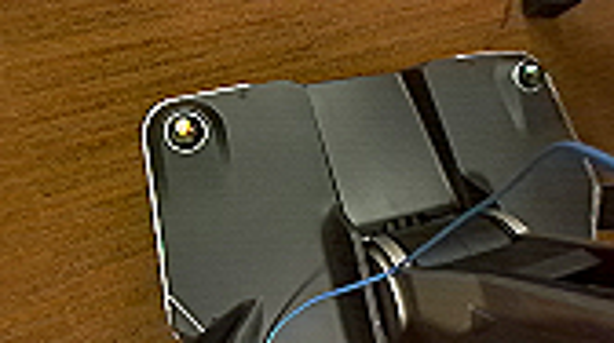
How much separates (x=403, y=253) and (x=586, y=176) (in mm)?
404

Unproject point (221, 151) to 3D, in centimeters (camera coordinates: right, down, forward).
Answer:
(-11.2, -2.7, 43.3)

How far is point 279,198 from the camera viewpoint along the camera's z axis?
1.416 feet

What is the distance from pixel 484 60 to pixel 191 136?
475 mm

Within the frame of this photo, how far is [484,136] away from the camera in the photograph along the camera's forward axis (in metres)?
0.513

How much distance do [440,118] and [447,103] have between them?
2.8cm

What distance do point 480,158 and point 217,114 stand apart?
392 millimetres

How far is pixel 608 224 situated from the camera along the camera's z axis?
20.76 inches

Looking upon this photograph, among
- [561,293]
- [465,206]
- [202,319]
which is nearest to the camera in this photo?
[561,293]

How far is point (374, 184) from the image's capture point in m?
0.486

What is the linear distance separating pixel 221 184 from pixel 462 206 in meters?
0.350

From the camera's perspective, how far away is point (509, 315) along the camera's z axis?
0.726 feet

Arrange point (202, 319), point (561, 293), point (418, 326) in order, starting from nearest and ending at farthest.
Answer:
1. point (561, 293)
2. point (418, 326)
3. point (202, 319)

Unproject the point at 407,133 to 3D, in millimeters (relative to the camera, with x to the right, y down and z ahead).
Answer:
(157, -60, 519)

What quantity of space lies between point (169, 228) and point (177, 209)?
0.077 feet

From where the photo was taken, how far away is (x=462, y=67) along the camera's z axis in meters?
0.535

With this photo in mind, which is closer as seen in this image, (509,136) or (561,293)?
(561,293)

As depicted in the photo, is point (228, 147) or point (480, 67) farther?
point (480, 67)

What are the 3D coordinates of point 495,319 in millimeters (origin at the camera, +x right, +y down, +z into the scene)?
(133, 104, 233)

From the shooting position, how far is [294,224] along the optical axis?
42.5 cm

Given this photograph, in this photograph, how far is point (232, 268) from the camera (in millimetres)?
404

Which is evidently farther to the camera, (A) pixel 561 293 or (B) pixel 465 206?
(B) pixel 465 206

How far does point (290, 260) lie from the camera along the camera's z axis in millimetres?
413
